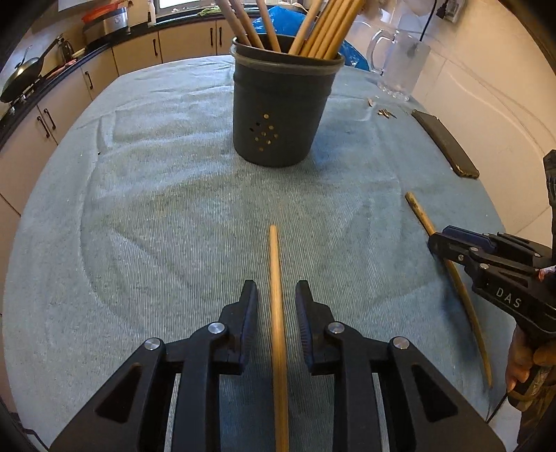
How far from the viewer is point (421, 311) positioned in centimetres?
13.0

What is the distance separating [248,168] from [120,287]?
13.7cm

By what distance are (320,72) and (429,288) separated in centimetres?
18.0

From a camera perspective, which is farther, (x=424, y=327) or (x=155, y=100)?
(x=155, y=100)

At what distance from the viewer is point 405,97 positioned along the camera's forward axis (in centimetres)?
33.2

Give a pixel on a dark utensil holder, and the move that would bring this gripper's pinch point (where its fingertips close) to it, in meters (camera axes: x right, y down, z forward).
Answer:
[278,118], offset (0.001, -0.113, 0.003)

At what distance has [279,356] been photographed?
0.353 ft

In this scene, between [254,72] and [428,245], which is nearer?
[254,72]

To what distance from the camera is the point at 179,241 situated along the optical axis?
5.40 inches

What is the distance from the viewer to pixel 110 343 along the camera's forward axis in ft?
0.310

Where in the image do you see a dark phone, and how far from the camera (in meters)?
[444, 142], 0.254 meters

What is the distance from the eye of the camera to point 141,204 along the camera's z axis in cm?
14.7

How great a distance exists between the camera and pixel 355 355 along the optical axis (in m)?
0.061

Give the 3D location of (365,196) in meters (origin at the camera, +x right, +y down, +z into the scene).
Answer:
(0.079, -0.031, 0.176)

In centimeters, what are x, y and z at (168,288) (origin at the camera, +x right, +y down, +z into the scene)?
(-7.0, 3.6, 12.1)

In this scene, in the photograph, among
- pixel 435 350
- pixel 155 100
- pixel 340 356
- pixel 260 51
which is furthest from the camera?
pixel 155 100

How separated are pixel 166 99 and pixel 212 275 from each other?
263mm

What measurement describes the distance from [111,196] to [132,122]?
124mm

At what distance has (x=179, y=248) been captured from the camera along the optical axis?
0.135 meters
